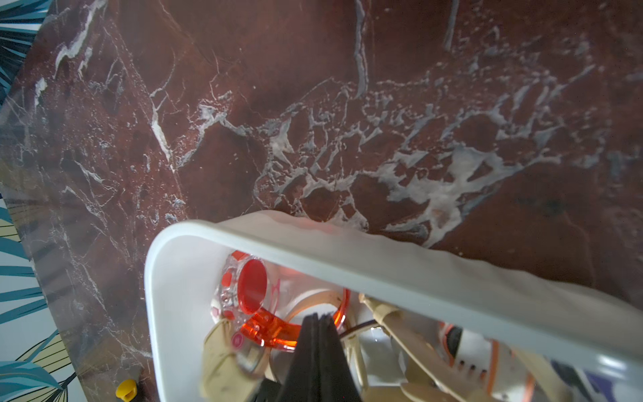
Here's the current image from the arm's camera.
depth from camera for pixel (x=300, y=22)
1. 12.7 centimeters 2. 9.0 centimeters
1
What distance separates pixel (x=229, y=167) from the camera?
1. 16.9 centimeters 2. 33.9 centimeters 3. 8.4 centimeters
1
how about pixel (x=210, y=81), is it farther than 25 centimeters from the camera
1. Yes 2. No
2
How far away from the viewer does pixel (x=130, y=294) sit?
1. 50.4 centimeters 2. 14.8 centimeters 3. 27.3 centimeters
3
